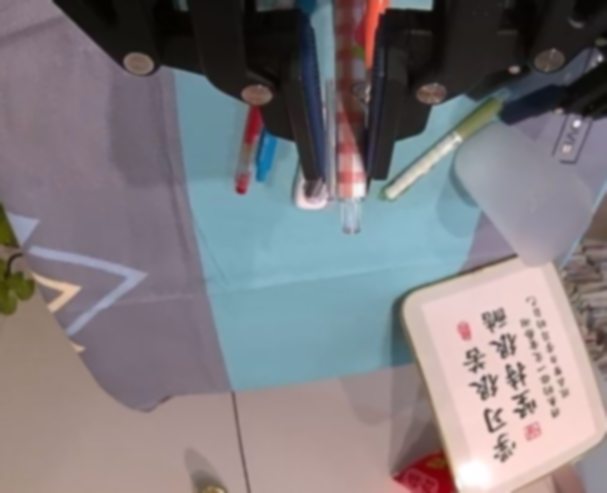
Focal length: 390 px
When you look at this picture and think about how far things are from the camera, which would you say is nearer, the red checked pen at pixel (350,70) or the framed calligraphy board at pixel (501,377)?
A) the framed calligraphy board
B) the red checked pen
B
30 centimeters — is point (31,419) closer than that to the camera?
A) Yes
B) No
B
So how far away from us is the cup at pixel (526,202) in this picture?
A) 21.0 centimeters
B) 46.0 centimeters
A
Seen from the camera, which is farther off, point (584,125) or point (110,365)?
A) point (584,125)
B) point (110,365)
B
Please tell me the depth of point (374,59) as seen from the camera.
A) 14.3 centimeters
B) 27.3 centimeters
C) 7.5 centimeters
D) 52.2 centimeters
C
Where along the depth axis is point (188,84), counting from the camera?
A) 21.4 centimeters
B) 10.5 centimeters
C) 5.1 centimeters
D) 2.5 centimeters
A
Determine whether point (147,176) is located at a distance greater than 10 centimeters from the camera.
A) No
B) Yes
B
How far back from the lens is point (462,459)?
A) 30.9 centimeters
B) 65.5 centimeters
A
